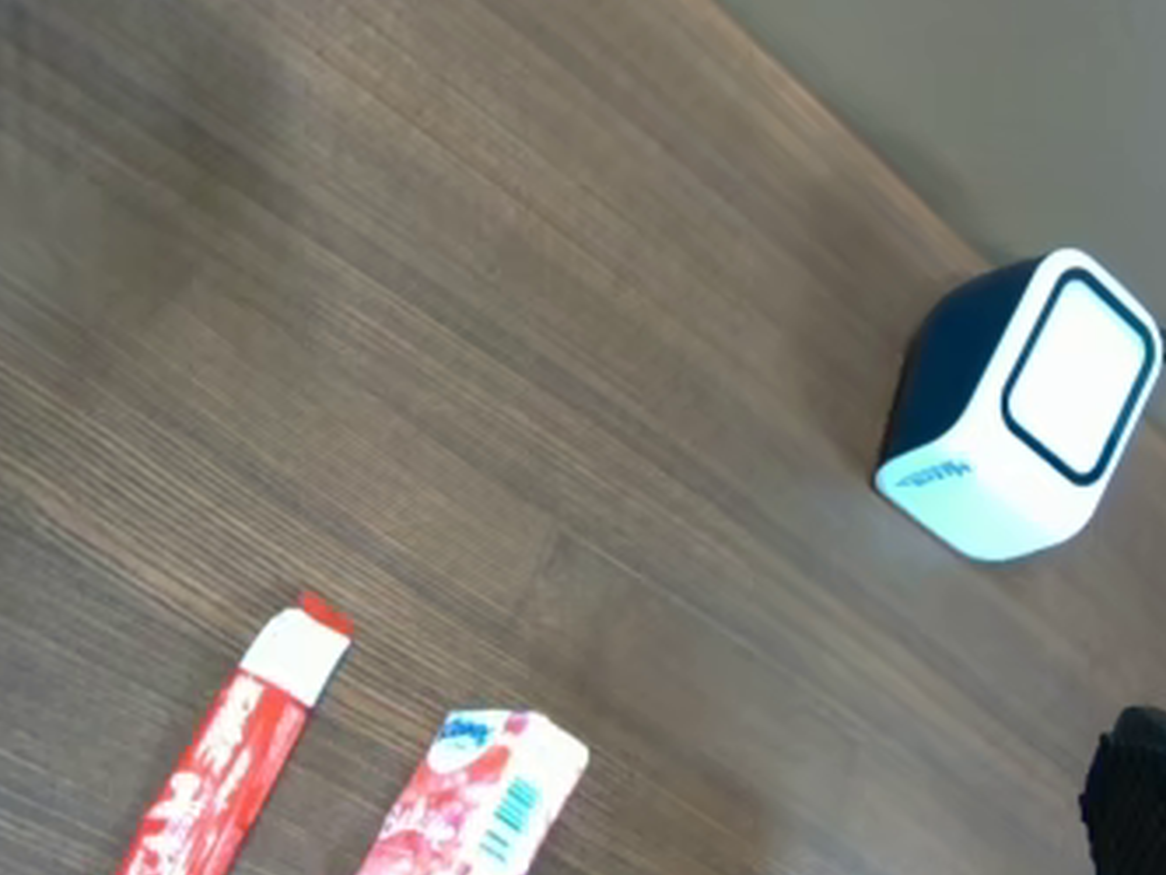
To widen the gap between the white barcode scanner and the long red packet @ [215, 792] by nudging only the long red packet @ [215, 792], which side of the long red packet @ [215, 792] do you touch, right or left, in the camera's view? Right
Would tapping the white barcode scanner from the left move it closer to the middle of the image? No
Suppose the long red packet @ [215, 792] gets flicked horizontally so it crosses the whole picture before leaving. Does it go left or right? Right
Moving your eyes downward from the top of the picture, which do you hit first: the long red packet @ [215, 792] or the white barcode scanner? The white barcode scanner
